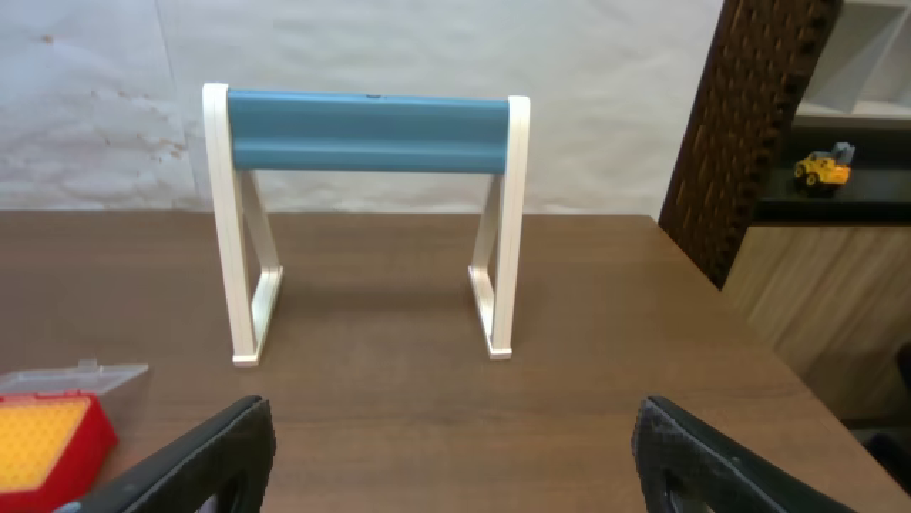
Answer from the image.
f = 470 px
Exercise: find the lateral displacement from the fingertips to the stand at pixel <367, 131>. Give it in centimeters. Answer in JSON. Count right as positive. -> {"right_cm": -8.8}
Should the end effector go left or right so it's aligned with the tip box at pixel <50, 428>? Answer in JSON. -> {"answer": "left"}
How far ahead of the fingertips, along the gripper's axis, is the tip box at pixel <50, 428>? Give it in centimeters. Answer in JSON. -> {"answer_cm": 18.3}
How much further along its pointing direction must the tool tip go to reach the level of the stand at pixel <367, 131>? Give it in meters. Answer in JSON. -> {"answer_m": 0.373}
